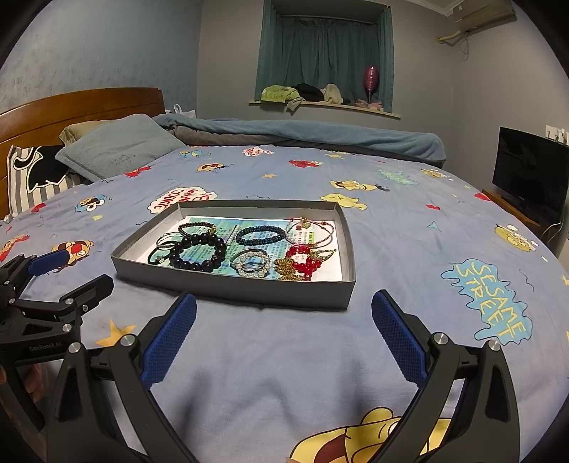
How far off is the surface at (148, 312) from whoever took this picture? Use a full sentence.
From where the picture was taken, the surface at (148, 312) is about 184 mm away.
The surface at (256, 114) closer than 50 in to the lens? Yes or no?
no
